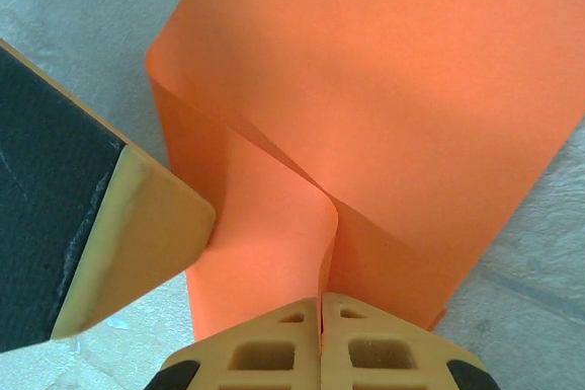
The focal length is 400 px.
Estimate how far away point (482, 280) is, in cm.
8.2
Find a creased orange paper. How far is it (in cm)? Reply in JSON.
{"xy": [367, 91], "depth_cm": 9.0}
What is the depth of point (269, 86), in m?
0.100
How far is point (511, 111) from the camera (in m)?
0.079
